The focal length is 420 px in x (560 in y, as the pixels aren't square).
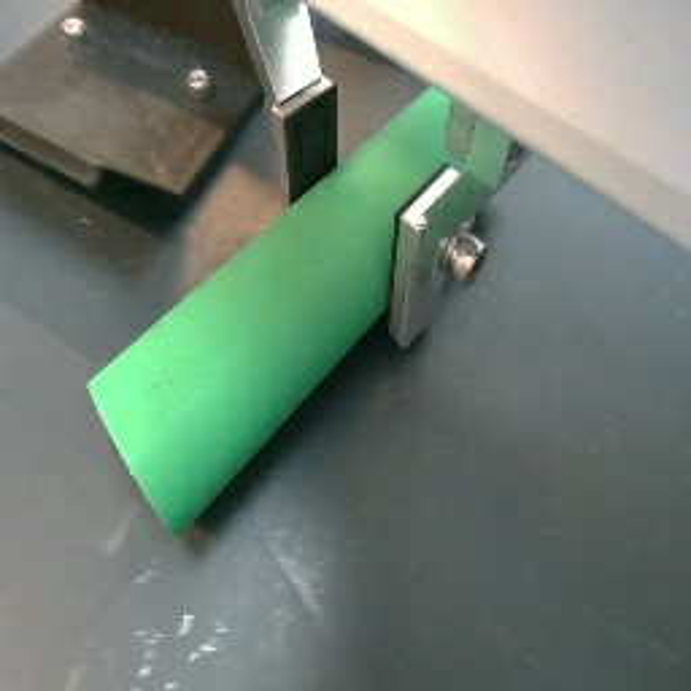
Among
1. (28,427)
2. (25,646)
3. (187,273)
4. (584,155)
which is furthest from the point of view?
(187,273)

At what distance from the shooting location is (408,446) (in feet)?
0.431

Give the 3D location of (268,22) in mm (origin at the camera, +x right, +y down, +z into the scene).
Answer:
(-21, -72, 125)

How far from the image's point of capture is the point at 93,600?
0.114m

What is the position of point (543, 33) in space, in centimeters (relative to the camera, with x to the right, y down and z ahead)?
(3.0, -3.4, 6.0)

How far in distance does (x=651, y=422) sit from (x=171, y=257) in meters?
0.173

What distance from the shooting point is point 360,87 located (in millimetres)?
206

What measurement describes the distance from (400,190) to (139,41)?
15.7 cm

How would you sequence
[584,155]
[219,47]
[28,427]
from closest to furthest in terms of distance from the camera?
[584,155] → [28,427] → [219,47]

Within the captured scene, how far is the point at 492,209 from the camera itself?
17.3 centimetres

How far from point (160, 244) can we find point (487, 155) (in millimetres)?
122

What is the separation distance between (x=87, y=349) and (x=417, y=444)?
4.52 inches

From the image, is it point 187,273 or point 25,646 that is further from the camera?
point 187,273

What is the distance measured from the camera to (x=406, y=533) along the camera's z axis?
12.1cm

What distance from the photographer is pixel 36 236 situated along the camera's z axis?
0.548 ft

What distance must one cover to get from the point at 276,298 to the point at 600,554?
108 mm

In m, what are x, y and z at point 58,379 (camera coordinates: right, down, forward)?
(-0.094, 0.009, 0.141)

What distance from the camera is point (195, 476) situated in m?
0.110

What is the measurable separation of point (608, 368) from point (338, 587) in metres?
0.106

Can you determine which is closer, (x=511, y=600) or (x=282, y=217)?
(x=511, y=600)

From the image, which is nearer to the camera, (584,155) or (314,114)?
(584,155)

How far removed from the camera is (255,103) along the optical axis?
195 millimetres

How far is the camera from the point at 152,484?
0.108 metres
